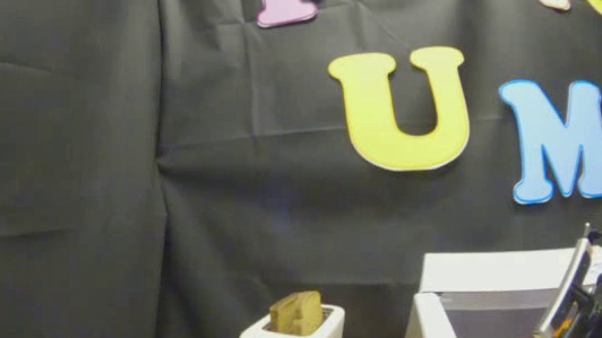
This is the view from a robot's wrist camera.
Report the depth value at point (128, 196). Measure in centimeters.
about 81.1 centimeters
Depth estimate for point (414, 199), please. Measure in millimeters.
about 824 millimeters
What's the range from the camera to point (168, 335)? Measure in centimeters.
about 89.4 centimeters
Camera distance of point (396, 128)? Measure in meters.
about 0.856 meters
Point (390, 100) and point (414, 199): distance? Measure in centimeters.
about 26.8 centimeters
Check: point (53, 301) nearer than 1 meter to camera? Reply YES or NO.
YES
